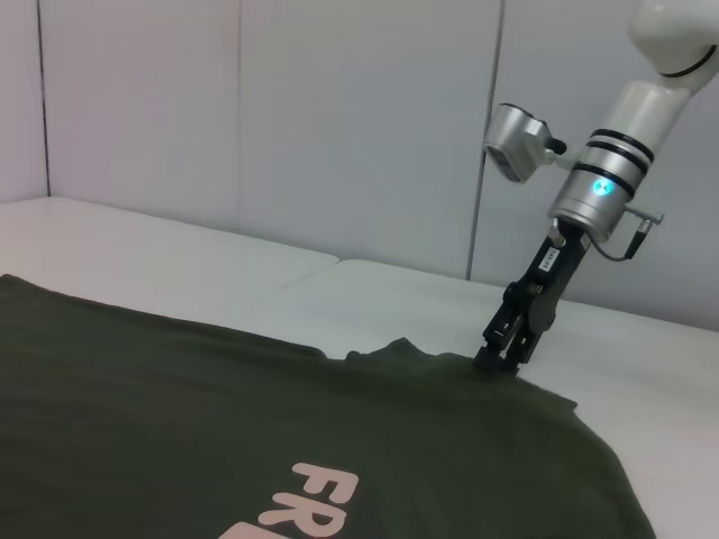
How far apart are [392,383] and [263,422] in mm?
120

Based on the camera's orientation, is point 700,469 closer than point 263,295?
Yes

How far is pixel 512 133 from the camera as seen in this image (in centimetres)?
56.7

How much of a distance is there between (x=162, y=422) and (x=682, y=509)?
1.175 ft

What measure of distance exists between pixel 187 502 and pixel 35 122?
0.880 m

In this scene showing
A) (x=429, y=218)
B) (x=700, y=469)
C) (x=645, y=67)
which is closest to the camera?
(x=700, y=469)

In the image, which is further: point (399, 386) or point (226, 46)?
point (226, 46)

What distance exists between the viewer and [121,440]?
47.1cm

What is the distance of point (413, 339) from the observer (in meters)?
0.690

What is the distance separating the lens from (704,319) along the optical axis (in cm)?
80.1

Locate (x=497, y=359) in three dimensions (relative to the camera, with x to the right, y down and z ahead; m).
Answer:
(0.126, 0.075, 0.594)

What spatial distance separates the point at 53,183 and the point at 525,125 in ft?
2.845

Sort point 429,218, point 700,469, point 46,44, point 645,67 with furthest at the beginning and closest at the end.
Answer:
point 46,44, point 429,218, point 645,67, point 700,469

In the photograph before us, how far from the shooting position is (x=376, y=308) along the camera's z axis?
0.773 m

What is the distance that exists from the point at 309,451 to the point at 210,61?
67.5 cm

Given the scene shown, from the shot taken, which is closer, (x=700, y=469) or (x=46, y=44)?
(x=700, y=469)

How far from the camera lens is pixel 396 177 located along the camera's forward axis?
0.909 metres

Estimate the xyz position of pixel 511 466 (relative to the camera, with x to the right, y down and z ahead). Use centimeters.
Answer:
(11.0, 13.3, 47.4)

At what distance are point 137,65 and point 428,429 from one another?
2.501 feet

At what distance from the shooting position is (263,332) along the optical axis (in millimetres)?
678

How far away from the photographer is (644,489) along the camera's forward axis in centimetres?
46.8

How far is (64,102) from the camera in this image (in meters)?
1.094

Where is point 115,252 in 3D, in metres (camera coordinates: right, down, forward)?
(-0.306, -0.028, 0.891)
